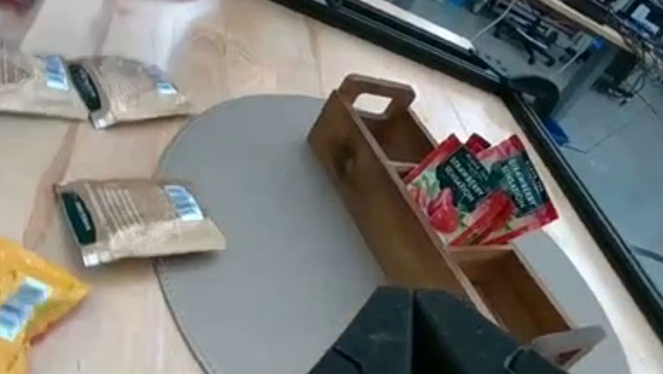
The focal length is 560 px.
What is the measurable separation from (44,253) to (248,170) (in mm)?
148

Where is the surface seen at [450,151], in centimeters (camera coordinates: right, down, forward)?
(8.4, -2.5, 38.9)

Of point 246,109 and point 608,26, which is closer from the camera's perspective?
point 246,109

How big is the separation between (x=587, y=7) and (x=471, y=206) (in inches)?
102.92

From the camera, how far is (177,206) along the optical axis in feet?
1.013

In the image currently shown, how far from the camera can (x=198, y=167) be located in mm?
363

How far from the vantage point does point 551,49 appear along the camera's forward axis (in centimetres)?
461.8

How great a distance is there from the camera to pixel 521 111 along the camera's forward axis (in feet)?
2.377

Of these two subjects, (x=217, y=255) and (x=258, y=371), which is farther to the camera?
(x=217, y=255)

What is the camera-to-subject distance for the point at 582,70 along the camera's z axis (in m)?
2.991

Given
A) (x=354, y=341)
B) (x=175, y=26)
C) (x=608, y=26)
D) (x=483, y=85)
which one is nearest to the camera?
(x=354, y=341)

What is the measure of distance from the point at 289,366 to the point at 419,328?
0.210 m

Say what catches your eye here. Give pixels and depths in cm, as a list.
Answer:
- smooth matt wooden tray (369,149): 38.8 cm

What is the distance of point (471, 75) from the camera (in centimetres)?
73.7

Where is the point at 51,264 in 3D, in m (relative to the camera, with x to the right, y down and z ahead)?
(-0.125, 0.035, 0.253)

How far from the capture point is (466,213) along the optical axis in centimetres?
36.7

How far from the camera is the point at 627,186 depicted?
10.949 feet

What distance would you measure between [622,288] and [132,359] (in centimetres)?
45.3
